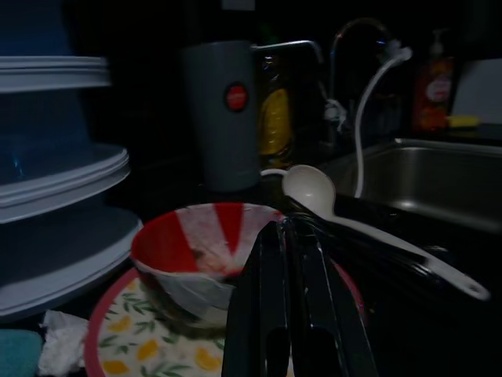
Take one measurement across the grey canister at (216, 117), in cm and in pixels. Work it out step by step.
True size ~ 10.5 cm
Opposite edges: (191, 120), (255, 113)
Size in pixels = sqrt((255 - 191)**2 + (120 - 113)**2) = 64 px
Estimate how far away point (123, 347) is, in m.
0.226
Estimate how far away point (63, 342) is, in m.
0.236
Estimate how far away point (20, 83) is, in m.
0.246
